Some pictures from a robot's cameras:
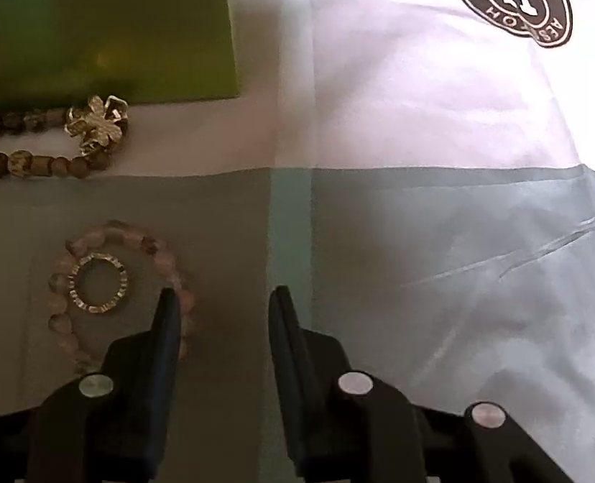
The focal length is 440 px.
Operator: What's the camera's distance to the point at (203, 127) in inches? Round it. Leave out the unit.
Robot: 6
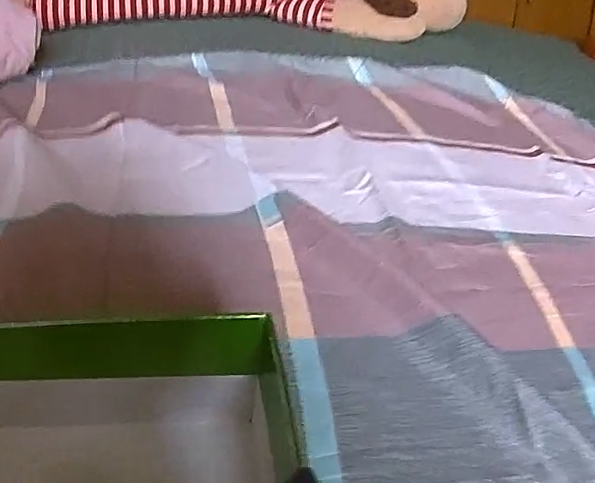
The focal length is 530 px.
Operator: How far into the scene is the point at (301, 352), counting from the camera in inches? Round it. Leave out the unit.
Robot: 11
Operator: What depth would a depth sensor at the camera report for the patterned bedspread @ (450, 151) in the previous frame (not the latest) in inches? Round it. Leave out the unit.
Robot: 7
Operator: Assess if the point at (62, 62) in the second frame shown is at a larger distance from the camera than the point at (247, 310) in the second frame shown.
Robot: Yes.
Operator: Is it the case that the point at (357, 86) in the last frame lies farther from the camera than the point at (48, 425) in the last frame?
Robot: Yes.
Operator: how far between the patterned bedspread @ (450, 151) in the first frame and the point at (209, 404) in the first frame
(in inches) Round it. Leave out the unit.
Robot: 5
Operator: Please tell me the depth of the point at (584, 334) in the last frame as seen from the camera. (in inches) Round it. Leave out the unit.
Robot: 13
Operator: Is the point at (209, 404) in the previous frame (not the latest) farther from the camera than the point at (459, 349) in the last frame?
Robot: No.
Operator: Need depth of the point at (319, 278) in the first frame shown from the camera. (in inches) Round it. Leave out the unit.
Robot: 6
